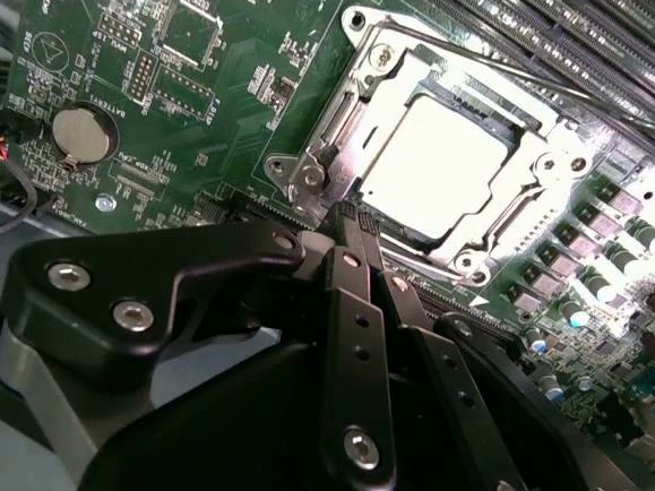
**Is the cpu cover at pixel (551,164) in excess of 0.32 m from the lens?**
No.

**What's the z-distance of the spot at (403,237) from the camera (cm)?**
The camera is 17.6 cm from the spot at (403,237).

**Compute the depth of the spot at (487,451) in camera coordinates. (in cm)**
7.4 cm or so.

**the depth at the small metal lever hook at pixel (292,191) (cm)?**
Its depth is about 16.6 cm.

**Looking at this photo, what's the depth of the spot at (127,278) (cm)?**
7.7 cm from the camera.

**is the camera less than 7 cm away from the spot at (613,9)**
No.

